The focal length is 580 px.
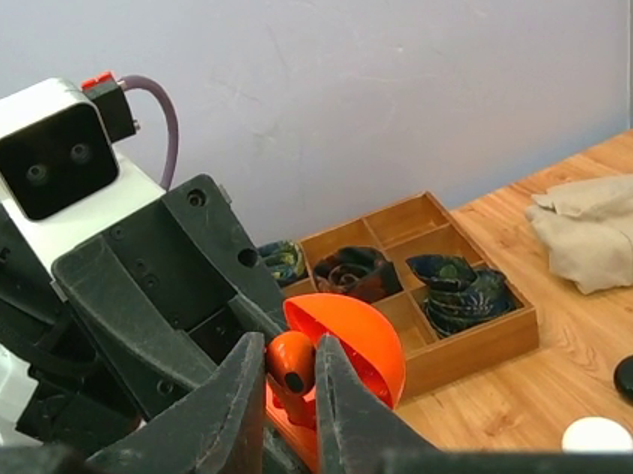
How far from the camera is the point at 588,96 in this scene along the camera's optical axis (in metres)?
0.785

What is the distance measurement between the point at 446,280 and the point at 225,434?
45.9 centimetres

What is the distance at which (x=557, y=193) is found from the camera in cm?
64.0

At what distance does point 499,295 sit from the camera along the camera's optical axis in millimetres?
519

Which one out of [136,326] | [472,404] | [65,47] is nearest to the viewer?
[136,326]

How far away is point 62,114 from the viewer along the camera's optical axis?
0.210 metres

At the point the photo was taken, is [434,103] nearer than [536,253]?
No

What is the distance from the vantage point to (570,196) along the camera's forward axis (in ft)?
2.039

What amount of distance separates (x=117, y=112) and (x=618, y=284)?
1.621 feet

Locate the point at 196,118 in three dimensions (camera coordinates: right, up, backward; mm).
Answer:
(-131, 129, -647)

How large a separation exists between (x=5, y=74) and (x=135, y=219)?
17.42 inches

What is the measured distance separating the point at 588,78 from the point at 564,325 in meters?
0.393

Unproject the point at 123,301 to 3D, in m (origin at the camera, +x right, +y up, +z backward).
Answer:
(-0.068, -0.023, -0.204)

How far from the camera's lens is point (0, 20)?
0.555 metres

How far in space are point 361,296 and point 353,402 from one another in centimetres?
47.2

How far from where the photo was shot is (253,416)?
10.3cm

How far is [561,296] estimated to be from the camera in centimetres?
57.2

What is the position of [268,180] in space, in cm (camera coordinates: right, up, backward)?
(-5.7, 6.7, -70.3)

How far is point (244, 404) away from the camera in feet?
0.316

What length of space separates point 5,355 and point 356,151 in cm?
49.4

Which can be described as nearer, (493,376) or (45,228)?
(45,228)

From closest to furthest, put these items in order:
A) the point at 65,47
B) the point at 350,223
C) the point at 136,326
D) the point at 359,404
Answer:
the point at 359,404, the point at 136,326, the point at 65,47, the point at 350,223

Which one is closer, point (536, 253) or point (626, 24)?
point (536, 253)
